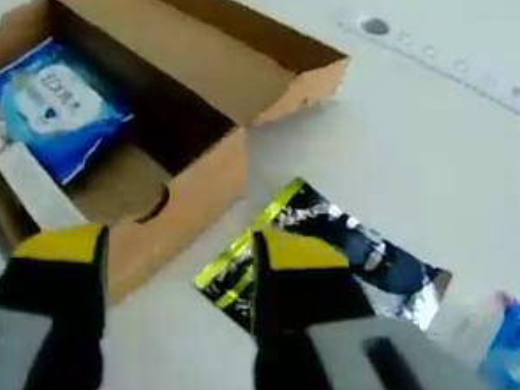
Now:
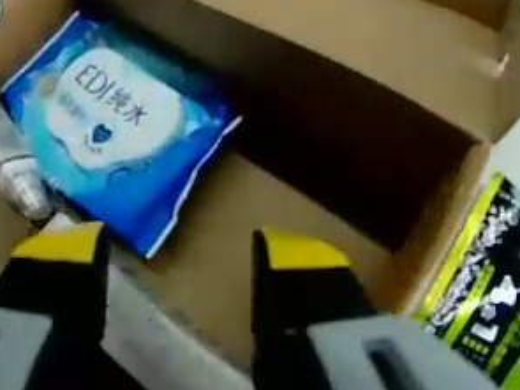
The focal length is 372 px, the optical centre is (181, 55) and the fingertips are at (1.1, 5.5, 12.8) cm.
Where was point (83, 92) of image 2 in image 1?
[44, 89]
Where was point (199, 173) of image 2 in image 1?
[101, 142]
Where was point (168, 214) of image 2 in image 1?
[79, 162]
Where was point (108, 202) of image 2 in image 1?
[45, 151]
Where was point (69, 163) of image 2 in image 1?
[26, 128]
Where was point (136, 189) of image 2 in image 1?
[63, 146]
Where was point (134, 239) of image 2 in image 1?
[56, 172]
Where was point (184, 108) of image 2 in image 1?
[102, 106]
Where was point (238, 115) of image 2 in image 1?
[132, 113]
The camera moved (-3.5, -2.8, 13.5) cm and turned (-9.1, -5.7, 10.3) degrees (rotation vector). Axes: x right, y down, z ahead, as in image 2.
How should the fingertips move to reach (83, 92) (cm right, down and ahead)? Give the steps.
Same point in image 1: (44, 89)
Lens distortion: too large to triangulate
Depth ≈ 24.7 cm
Right of the camera ≈ -6.7 cm
Down from the camera ≈ 2.5 cm
Offset = (right, down, depth) − fingertips = (-6.7, 2.5, 24.7) − (1.1, 5.5, 12.8) = (-7.8, -3.0, 11.9) cm
Would closing now pinch that exact spot? no
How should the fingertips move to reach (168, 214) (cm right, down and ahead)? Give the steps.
Same point in image 1: (79, 162)
Lens distortion: significant, but it mostly cancels in the depth
With the camera's turn undone = (79, 162) rotated by (9.1, 5.7, -10.3) degrees = (135, 111)
Disparity in y = 111 − 214 = -103 px
Pixels from centre = 111 − 55 = 56 px
Depth = (focal length × move down − pixels from centre × move ahead) ÷ disparity = (372 × (-2.8) − 56 × 13.5) ÷ (-103) = (-1041.6 − 756) ÷ (-103) = -1797.6 ÷ (-103) = 17.5 cm
Right of the camera ≈ -0.7 cm
Down from the camera ≈ 8.0 cm
Offset = (right, down, depth) − fingertips = (-0.7, 8.0, 17.5) − (1.1, 5.5, 12.8) = (-1.8, 2.5, 4.7) cm
Would closing now pinch that exact spot? no
